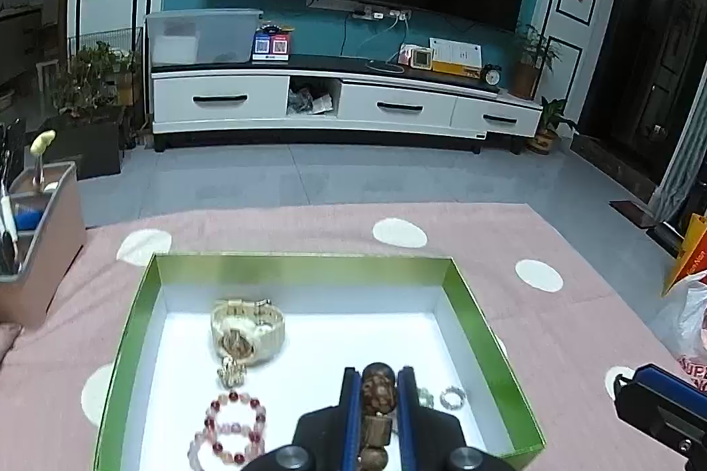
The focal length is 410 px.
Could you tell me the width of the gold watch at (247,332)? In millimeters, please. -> 62 millimeters
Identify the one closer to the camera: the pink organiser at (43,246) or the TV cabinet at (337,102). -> the pink organiser
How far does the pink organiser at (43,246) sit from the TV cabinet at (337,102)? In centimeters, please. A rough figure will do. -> 165 centimeters
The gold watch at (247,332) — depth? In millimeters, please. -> 314 millimeters
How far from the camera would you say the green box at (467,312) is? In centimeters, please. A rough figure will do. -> 35 centimeters
